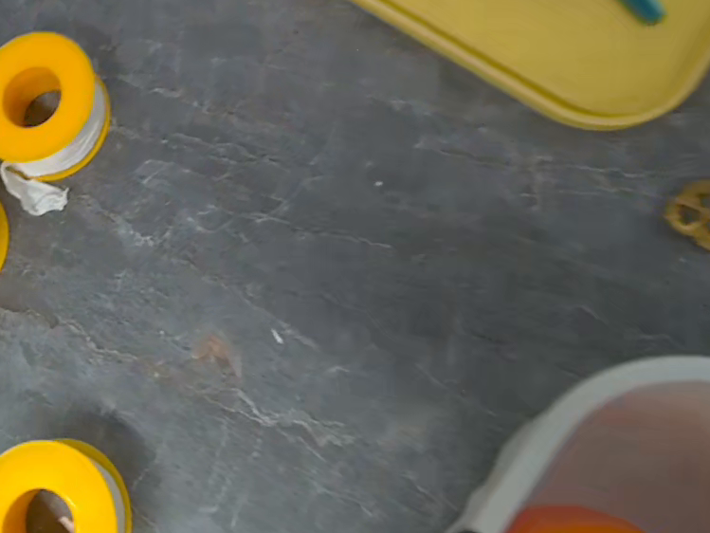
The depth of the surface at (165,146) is 26.8 cm.
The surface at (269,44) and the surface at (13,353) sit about 17.0 cm from each other.
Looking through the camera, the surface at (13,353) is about 24.4 cm away.
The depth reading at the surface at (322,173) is 27.2 cm.
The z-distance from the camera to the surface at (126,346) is 25.0 cm.
